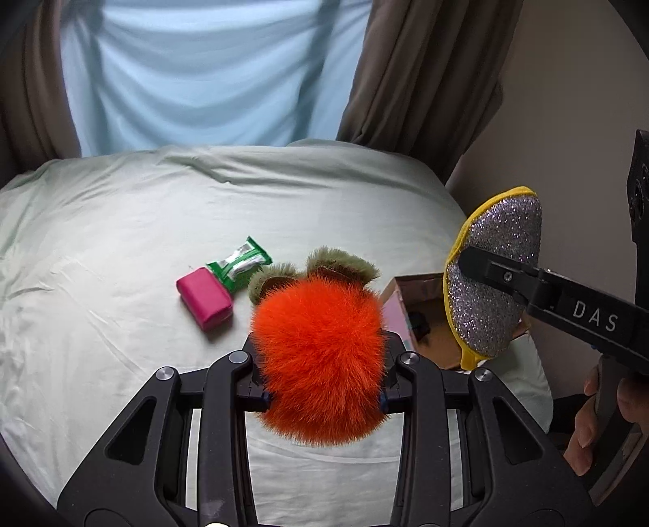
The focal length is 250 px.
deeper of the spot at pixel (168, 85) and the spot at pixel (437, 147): spot at pixel (437, 147)
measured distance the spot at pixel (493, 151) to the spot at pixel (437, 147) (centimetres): 25.8
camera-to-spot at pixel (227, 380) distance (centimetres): 6.5
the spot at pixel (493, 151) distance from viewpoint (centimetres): 74.6
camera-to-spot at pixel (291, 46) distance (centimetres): 67.1
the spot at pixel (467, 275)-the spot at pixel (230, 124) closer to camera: spot at pixel (467, 275)
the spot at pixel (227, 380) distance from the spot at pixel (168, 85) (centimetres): 104.0
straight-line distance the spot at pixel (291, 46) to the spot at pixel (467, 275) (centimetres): 94.5
